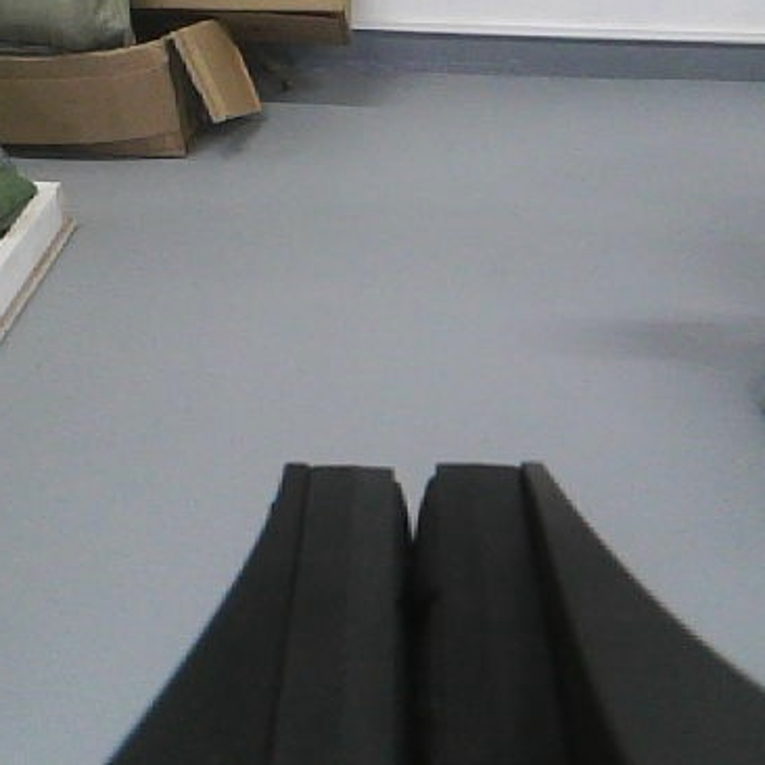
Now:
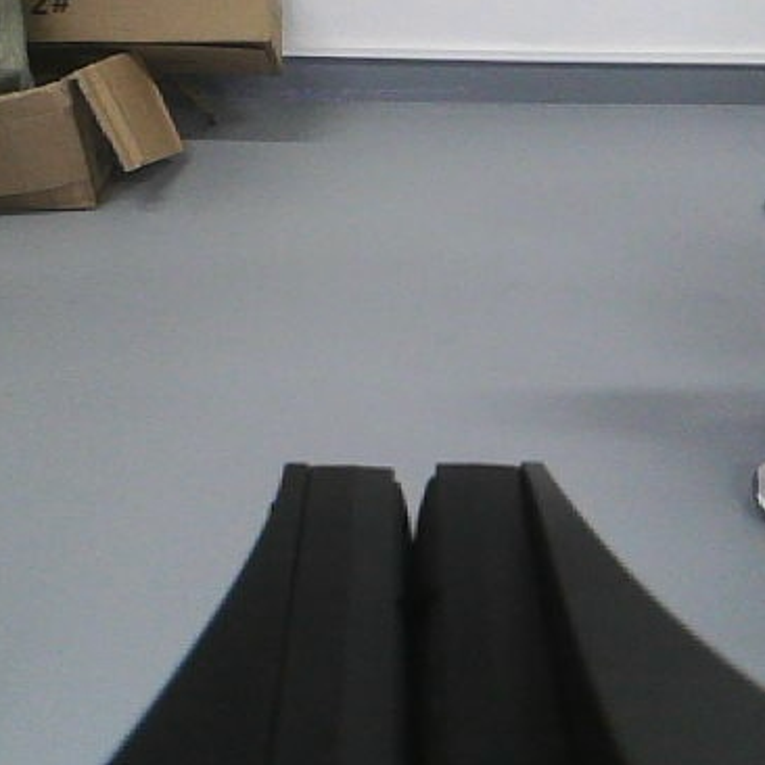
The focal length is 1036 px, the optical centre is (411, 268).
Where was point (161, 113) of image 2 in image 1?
[243, 75]
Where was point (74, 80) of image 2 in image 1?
[170, 40]
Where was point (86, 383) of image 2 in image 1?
[183, 296]
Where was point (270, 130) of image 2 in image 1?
[339, 96]
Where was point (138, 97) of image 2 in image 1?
[224, 59]
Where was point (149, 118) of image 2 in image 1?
[233, 78]
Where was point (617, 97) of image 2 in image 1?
[661, 73]
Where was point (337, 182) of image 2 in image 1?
[400, 141]
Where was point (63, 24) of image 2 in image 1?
out of view
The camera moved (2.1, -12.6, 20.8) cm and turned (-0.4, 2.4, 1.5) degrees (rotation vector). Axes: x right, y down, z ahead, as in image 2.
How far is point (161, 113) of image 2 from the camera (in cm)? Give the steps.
In image 1: (243, 75)
Lens distortion: small
Corrected for the turn = (243, 75) rotated by (0.4, -2.4, -1.5) degrees = (193, 71)
Disparity in y = 71 − 113 = -42 px
Pixels from centre = 71 − 268 = -197 px
Depth = (focal length × move down − pixels from centre × move ahead) / disparity = (1036 × (-12.6) − (-197) × 20.8) / (-42) = (-13053.6 − (-4097.6)) / (-42) = -8956 / (-42) = 213.2 cm
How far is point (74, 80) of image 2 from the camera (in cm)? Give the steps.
In image 1: (170, 40)
Lens distortion: small
Corrected for the turn = (170, 40) rotated by (0.4, -2.4, -1.5) degrees = (117, 37)
Disparity in x = 117 − 74 = 43 px
Pixels from centre = 117 − 411 = -294 px
Depth = (focal length × move right − pixels from centre × move ahead) / disparity = (1036 × 2.1 − (-294) × 20.8) / 43 = (2175.6 − (-6115.2)) / 43 = 8290.8 / 43 = 192.8 cm
